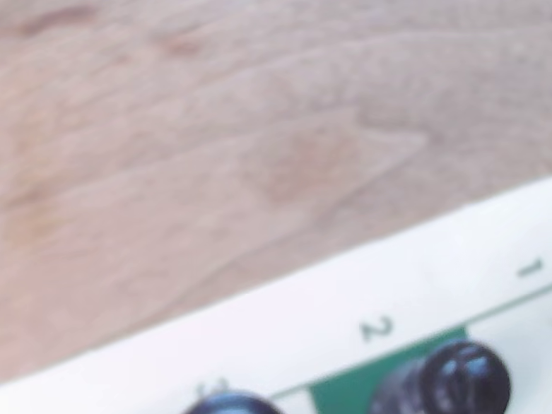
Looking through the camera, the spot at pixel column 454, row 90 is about 21 cm away.
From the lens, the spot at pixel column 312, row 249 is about 20 cm away.
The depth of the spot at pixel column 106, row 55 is 22 cm.
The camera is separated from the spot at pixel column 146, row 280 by 20 cm.
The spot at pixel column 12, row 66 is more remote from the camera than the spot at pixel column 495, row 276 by 3 cm.
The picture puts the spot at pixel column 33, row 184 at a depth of 21 cm.
